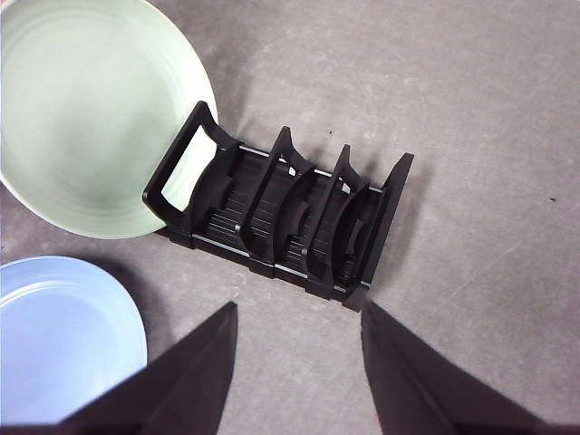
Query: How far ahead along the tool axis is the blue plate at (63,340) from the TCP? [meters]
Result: 0.18
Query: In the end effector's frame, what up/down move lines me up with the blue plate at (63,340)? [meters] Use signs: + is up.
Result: -0.15
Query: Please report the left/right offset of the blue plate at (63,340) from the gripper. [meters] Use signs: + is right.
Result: -0.20
